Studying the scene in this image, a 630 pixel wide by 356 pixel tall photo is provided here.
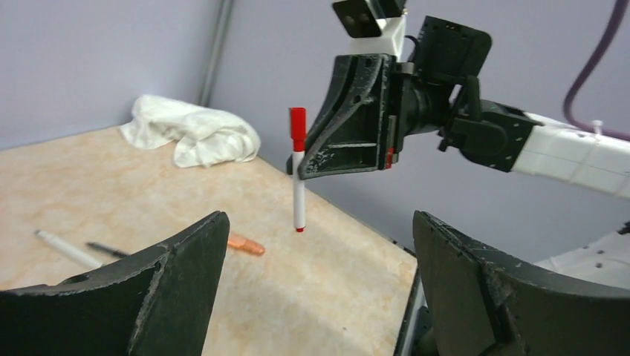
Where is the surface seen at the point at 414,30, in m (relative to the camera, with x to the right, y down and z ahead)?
(0.191, -0.300, 0.649)

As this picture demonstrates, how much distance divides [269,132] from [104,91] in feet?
1.257

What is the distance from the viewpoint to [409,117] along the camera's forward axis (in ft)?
1.018

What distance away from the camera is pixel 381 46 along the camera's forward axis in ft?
0.941

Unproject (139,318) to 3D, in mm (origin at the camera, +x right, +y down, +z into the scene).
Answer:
(-44, 34, 77)

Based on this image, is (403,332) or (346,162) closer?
(346,162)

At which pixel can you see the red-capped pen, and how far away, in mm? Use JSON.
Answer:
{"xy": [299, 190], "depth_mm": 265}

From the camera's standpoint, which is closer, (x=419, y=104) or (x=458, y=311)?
(x=458, y=311)

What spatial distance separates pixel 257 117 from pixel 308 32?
263 millimetres

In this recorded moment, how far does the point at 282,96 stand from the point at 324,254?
42.3cm

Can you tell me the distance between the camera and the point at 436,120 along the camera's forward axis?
33.9cm

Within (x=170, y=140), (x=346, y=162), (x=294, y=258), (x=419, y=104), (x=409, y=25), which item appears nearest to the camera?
(x=346, y=162)

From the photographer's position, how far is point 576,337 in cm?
5.5

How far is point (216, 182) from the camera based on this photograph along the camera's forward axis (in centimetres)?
67.0

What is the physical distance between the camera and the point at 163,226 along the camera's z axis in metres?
0.528

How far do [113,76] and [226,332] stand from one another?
55.7 cm

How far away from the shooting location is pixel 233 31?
820mm

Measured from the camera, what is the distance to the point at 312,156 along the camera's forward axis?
0.844ft
